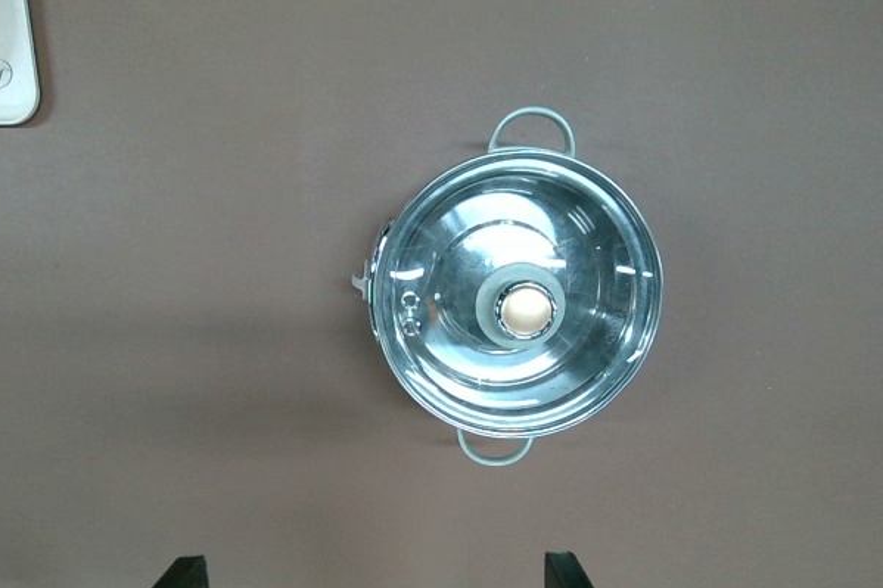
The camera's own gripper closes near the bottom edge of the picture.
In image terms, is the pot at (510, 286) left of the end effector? no
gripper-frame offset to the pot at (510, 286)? right 0.085 meters / up 0.080 meters / forward 0.274 meters
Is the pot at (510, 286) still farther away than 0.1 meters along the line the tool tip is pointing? yes
